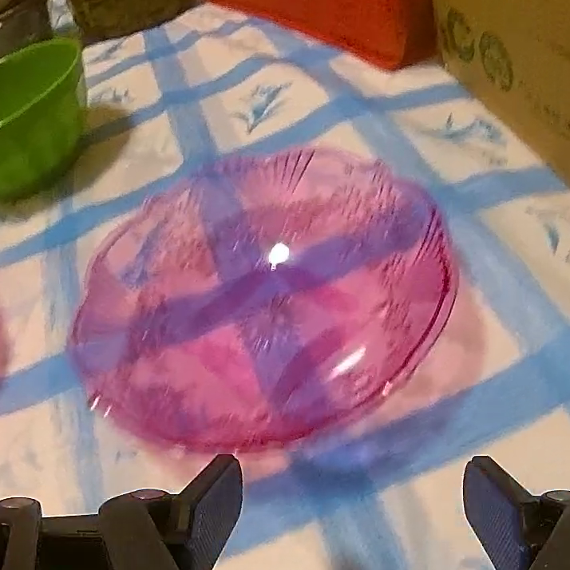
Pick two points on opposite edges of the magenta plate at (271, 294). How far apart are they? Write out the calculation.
Real span ≈ 17.7 cm
Edge pixels: (76, 367), (445, 231)
Apparent span = √((445 − 76)² + (367 − 231)²) = 393 px
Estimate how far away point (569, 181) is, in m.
0.327
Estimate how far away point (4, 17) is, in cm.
48.9
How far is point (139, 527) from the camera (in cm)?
8.2
